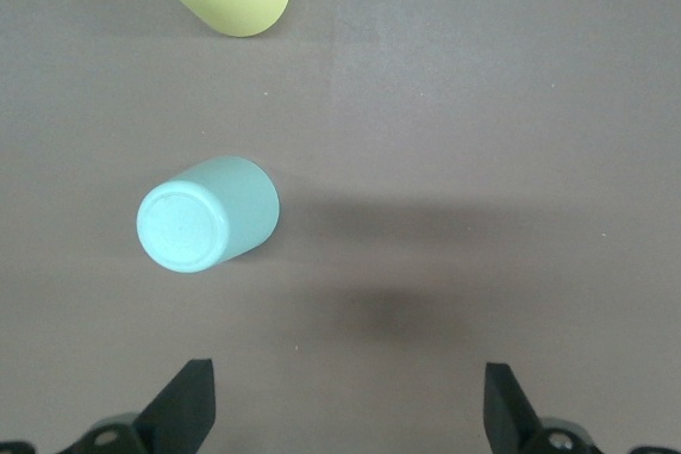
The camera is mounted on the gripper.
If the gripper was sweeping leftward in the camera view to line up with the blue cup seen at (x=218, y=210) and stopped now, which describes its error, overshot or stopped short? stopped short
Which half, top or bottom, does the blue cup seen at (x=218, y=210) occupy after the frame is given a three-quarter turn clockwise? bottom
